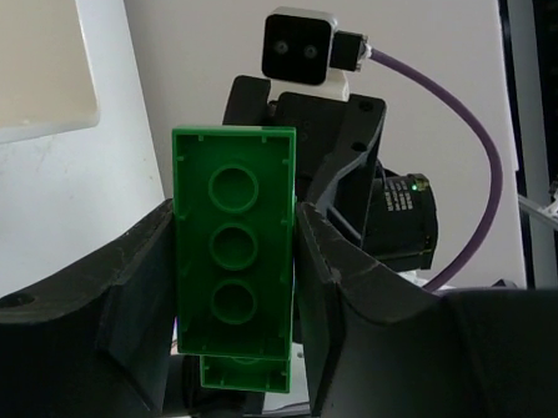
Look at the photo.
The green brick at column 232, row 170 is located 1.0 inches from the end effector's fingertips.
